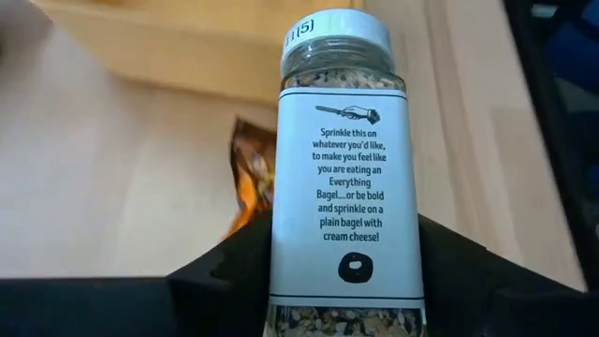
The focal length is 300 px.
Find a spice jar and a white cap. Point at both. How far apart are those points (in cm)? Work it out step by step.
Spice jar: pixel (346, 272), depth ≈ 8.1 cm
White cap: pixel (348, 22), depth ≈ 10.5 cm
Gap across the image ≈ 7.9 cm
Depth gap = 10.5 - 8.1 = 2.4 cm
Straight-line distance = sqrt(gap across the image^2 + depth gap^2) = sqrt(7.9^2 + 2.4^2) = 8.3 cm
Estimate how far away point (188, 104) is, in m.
0.24
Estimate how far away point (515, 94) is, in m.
0.28
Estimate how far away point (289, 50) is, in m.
0.11
